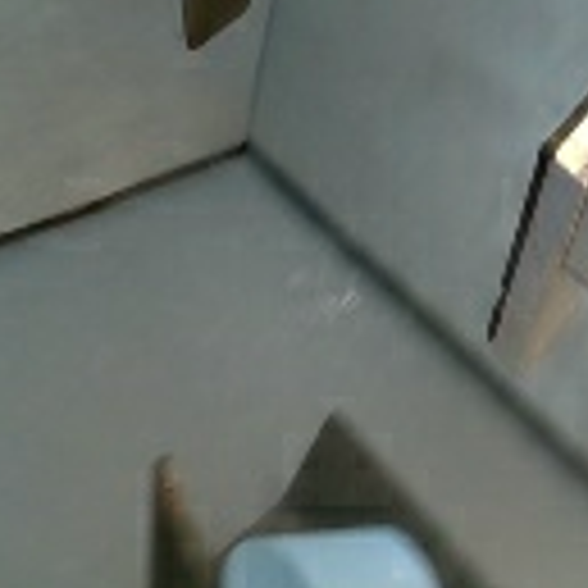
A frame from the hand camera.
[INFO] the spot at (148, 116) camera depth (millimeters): 479
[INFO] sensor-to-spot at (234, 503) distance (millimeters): 340
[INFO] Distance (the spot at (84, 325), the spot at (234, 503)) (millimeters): 121
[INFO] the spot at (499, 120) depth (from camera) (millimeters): 453
